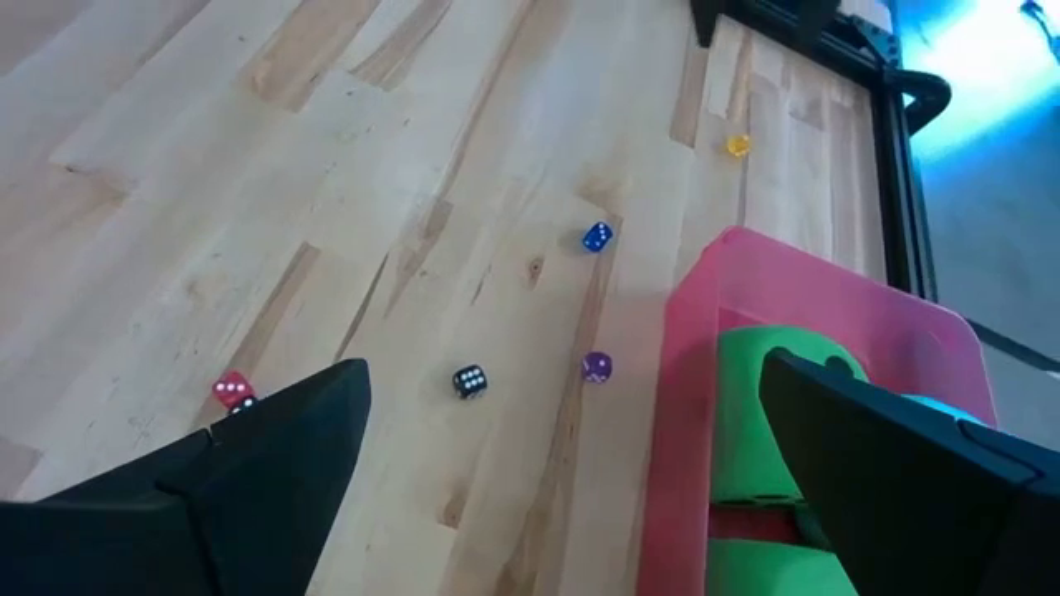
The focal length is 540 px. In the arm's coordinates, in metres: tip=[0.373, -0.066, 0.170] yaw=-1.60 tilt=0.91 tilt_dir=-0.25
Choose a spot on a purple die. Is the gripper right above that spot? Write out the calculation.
Purple die: at (598, 365)
Where the gripper would land: (446, 512)
Offset right in the image ~ 0.079 m
Offset up in the image ~ 0.080 m
Image right, in the arm's axes = (cos(yaw), sin(yaw)) = (cos(-1.60), sin(-1.60)) = (-0.029, -1.000)
Image up, in the arm's axes = (-sin(yaw), cos(yaw)) = (1.000, -0.029)
Move = offset right * image right + offset up * image up = 0.079 * (-0.029, -1.000) + 0.080 * (1.000, -0.029) = (0.078, -0.081) m
New position = tip + move = (0.373, -0.066) + (0.078, -0.081) = (0.451, -0.147) m
Distance to move = sqrt(0.078**2 + (-0.081)**2) = 0.112 m
Lined up (within 0.02 m)? 0.112 >= 0.02, so no
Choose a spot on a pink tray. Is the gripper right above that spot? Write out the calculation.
Pink tray: at (756, 282)
Where the gripper would land: (446, 512)
Offset right in the image ~ 0.180 m
Offset up in the image ~ 0.139 m
Image right, in the arm's axes = (cos(yaw), sin(yaw)) = (cos(-1.60), sin(-1.60)) = (-0.029, -1.000)
Image up, in the arm's axes = (-sin(yaw), cos(yaw)) = (1.000, -0.029)
Move = offset right * image right + offset up * image up = 0.180 * (-0.029, -1.000) + 0.139 * (1.000, -0.029) = (0.134, -0.184) m
New position = tip + move = (0.373, -0.066) + (0.134, -0.184) = (0.507, -0.250) m
Distance to move = sqrt(0.134**2 + (-0.184)**2) = 0.228 m
Lined up (within 0.02 m)? 0.228 >= 0.02, so no
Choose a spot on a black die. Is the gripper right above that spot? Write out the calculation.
Black die: at (469, 378)
Where the gripper would land: (446, 512)
Offset right in the image ~ 0.005 m
Offset up in the image ~ 0.063 m
Image right, in the arm's axes = (cos(yaw), sin(yaw)) = (cos(-1.60), sin(-1.60)) = (-0.029, -1.000)
Image up, in the arm's axes = (-sin(yaw), cos(yaw)) = (1.000, -0.029)
Move = offset right * image right + offset up * image up = 0.005 * (-0.029, -1.000) + 0.063 * (1.000, -0.029) = (0.063, -0.007) m
New position = tip + move = (0.373, -0.066) + (0.063, -0.007) = (0.436, -0.073) m
Distance to move = sqrt(0.063**2 + (-0.007)**2) = 0.063 m
Lined up (within 0.02 m)? 0.063 >= 0.02, so no
